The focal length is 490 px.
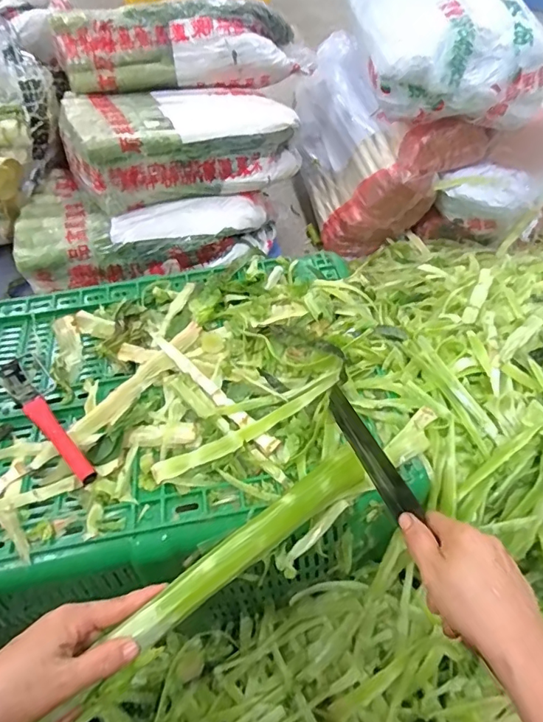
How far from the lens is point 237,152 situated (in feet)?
2.976

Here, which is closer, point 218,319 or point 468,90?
point 218,319

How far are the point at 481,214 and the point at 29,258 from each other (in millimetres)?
965

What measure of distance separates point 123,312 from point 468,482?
19.18 inches

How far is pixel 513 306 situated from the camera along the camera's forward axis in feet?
2.299

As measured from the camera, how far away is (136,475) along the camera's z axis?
53.6 cm

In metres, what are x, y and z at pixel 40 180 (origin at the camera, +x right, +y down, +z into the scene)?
(-0.481, -0.379, 0.981)

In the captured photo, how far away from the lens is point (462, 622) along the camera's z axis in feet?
1.141

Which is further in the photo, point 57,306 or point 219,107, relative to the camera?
point 219,107

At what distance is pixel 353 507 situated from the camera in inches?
20.00

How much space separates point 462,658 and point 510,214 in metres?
0.866

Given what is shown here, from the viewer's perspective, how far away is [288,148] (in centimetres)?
101.7

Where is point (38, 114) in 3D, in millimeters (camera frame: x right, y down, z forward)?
(-465, -494, 926)

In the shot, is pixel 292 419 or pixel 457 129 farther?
pixel 457 129

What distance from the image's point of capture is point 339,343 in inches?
22.99

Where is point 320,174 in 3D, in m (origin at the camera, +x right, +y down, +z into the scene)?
(0.129, -0.496, 1.228)

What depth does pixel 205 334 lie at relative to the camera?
0.645 meters

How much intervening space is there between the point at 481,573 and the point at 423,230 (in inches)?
39.93

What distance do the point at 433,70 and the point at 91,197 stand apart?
0.703 metres

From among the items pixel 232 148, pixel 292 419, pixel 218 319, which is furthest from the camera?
pixel 232 148

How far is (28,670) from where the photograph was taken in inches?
14.05

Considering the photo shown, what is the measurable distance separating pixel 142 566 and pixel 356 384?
0.968 feet

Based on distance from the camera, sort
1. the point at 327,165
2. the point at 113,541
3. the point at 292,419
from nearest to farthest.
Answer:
the point at 113,541 < the point at 292,419 < the point at 327,165
